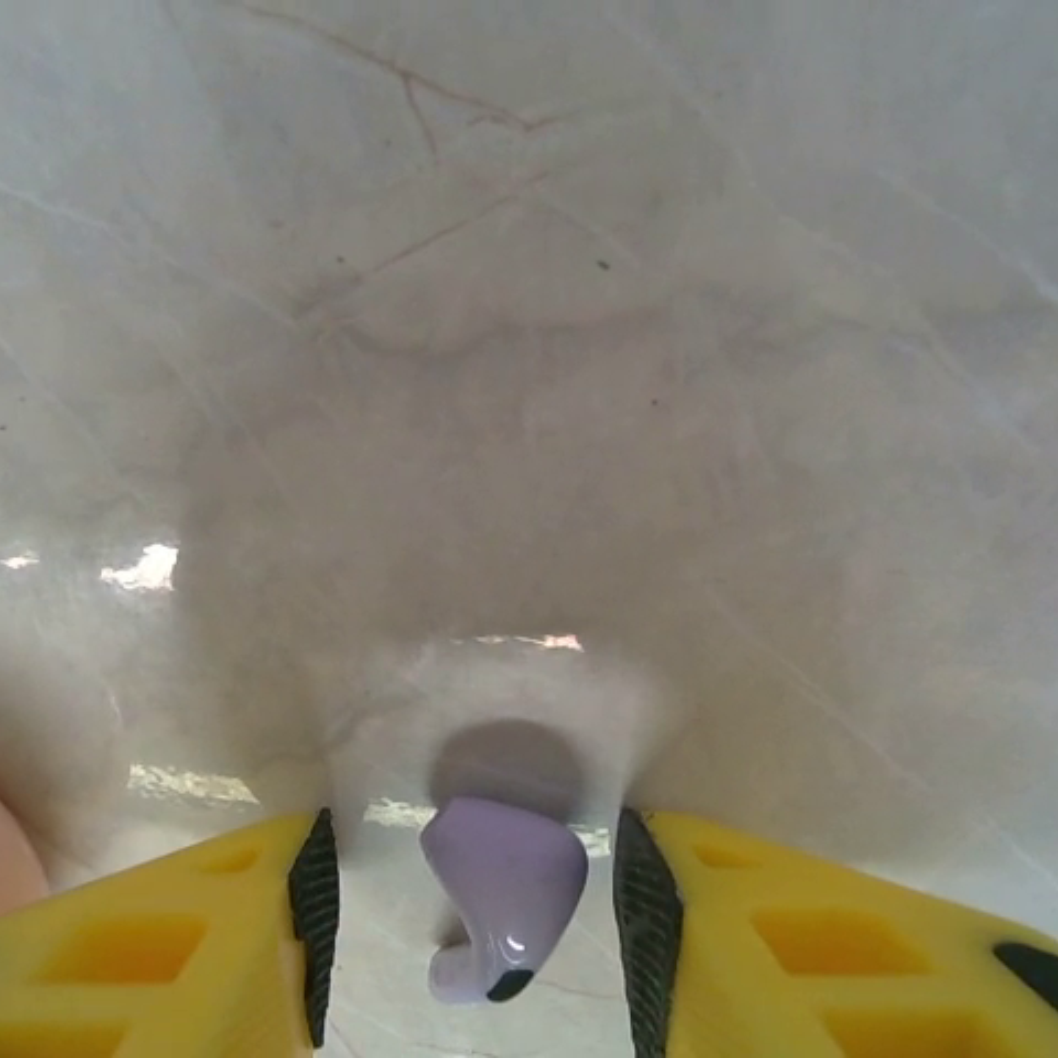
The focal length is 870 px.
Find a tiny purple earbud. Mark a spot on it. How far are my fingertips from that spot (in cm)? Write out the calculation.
Where the fingertips would meet: at (475, 858), depth: about 9.3 cm
Tiny purple earbud: at (512, 869), depth: about 8.5 cm
Forward = object depth - fingertip depth = 8.5 - 9.3 = -0.8 cm
Right of the fingertips: about 0.4 cm
Down from the fingertips: about -0.2 cm
Straight-line distance = sqrt(forward^2 + right^2 + down^2) = sqrt((-0.8)^2 + 0.4^2 + (-0.2)^2) = 0.9 cm
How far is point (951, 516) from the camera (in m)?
0.07
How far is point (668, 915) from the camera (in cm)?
7.1
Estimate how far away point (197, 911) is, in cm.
6.9
